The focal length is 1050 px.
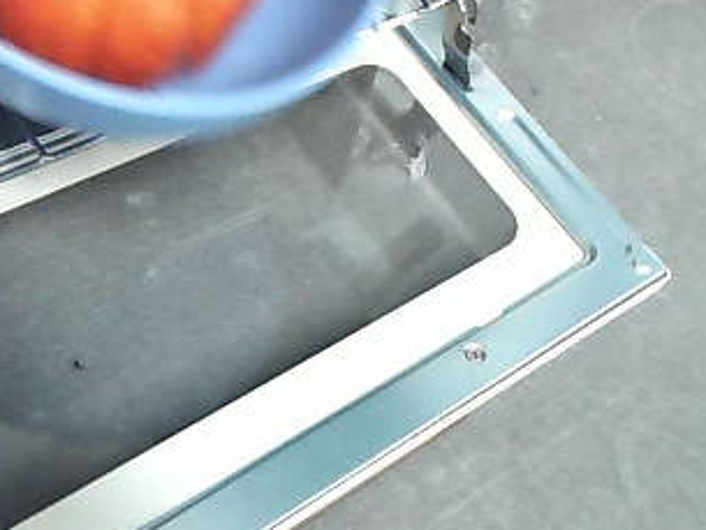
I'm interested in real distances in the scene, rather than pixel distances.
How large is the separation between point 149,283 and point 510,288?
0.12 metres

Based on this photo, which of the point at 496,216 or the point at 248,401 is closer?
the point at 248,401

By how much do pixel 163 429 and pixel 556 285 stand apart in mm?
139

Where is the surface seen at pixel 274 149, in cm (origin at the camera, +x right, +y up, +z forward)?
(-3.0, 4.4, 41.4)

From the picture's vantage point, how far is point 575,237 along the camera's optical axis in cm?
37.0

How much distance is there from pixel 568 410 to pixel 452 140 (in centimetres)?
12.4

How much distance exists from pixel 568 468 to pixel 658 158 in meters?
0.16

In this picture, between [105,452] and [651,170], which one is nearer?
[105,452]

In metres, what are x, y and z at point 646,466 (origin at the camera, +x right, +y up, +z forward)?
(0.107, -0.073, 0.375)

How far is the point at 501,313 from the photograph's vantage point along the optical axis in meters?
0.34

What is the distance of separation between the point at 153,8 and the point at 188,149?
0.14 m

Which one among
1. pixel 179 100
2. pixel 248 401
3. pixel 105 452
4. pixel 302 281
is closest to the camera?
pixel 179 100

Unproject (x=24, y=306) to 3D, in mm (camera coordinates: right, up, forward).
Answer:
(-109, -14, 354)

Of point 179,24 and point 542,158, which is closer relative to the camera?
point 179,24

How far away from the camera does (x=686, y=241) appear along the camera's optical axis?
1.434 ft

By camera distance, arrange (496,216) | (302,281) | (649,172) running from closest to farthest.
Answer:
(302,281) < (496,216) < (649,172)

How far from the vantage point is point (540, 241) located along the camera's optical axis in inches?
14.46

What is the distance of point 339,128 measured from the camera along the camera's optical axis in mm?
428

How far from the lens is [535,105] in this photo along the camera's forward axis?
1.507ft

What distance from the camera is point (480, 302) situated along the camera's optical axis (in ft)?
1.14

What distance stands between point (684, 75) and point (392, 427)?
26.7cm

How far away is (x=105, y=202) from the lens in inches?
15.09

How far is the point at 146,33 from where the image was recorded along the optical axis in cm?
26.4
